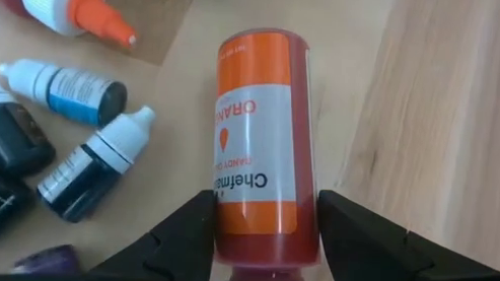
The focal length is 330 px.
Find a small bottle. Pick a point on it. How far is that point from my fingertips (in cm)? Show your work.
Where the fingertips would meet: at (267, 203), depth ~ 10.9 cm
Small bottle: at (73, 189), depth ~ 11.0 cm
Forward = object depth - fingertip depth = 11.0 - 10.9 = 0.1 cm
Right of the fingertips ~ -6.5 cm
Down from the fingertips ~ -0.4 cm
Distance = sqrt(forward**2 + right**2 + down**2) = sqrt(0.1**2 + (-6.5)**2 + (-0.4)**2) = 6.5 cm
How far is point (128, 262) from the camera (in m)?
0.062
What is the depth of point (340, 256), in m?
0.088
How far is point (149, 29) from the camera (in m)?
0.144
